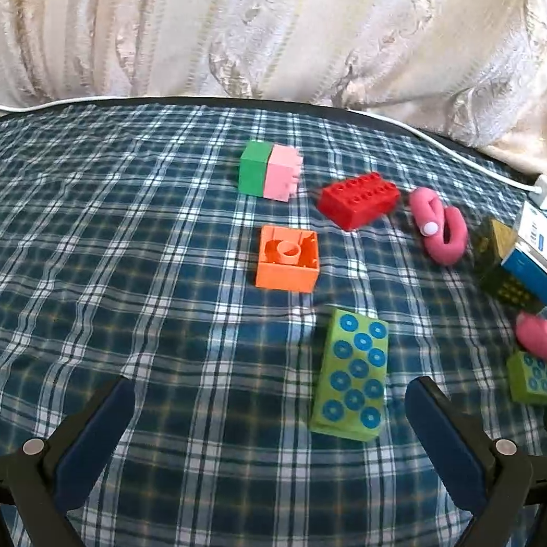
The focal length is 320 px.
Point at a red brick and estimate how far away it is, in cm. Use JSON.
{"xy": [359, 199], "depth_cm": 21.1}
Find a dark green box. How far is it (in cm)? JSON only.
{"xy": [497, 264], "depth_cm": 18.1}
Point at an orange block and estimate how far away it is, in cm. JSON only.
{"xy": [287, 258], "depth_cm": 16.8}
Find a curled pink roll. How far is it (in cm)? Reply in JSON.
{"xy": [440, 227], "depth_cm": 21.5}
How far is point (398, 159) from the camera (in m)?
0.318
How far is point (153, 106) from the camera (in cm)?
34.3
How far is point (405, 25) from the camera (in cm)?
27.0
